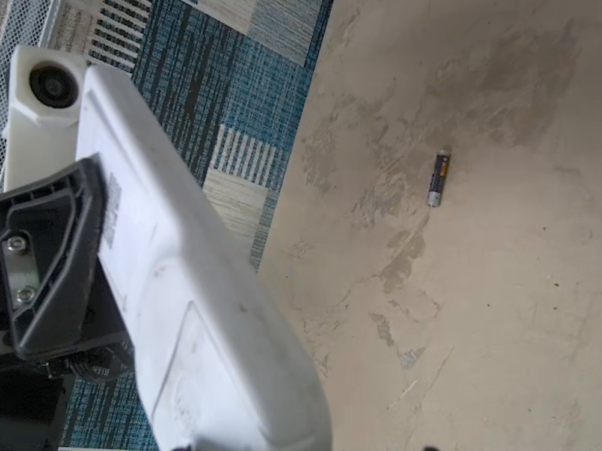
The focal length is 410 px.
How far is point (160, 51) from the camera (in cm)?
61.9
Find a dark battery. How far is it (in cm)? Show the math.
Pixel: (441, 157)
Opposite edges: (432, 207), (444, 149)
Size in pixels = √((444 - 432)² + (207 - 149)²) = 59 px
Actual size ≈ 4.5 cm
Distance from the camera = focal length · actual size / size in pixels = 410 · 4.5 / 59 = 31.3 cm
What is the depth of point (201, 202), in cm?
10.8
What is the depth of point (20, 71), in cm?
19.3
